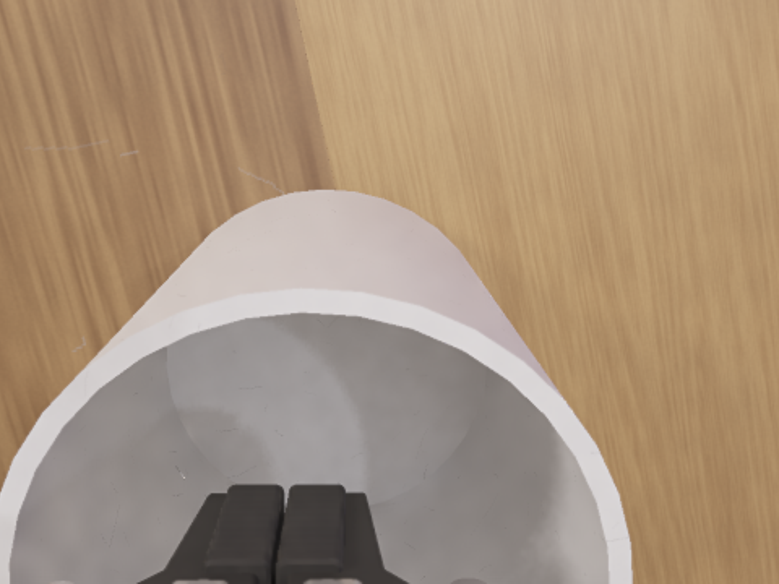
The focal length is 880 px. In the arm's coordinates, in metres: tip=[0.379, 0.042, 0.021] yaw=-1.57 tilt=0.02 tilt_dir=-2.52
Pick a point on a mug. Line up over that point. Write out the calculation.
Mug: at (317, 412)
Where the gripper would land: (312, 364)
Offset right in the picture ≈ 0.001 m
Offset up in the picture ≈ -0.013 m
Picture right, in the arm's axes = (cos(yaw), sin(yaw)) = (cos(-1.57), sin(-1.57)) = (0.001, -1.000)
Picture up, in the arm's axes = (-sin(yaw), cos(yaw)) = (1.000, 0.001)
Move = offset right * picture right + offset up * picture up = 0.001 * (0.001, -1.000) + (-0.013) * (1.000, 0.001) = (-0.013, -0.001) m
Goal = tip + move = (0.379, 0.042) + (-0.013, -0.001) = (0.366, 0.041) m
Length of the move = sqrt((-0.013)^2 + (-0.001)^2) = 0.013 m
Lined up already (within 0.02 m)? 0.013 < 0.02, so yes
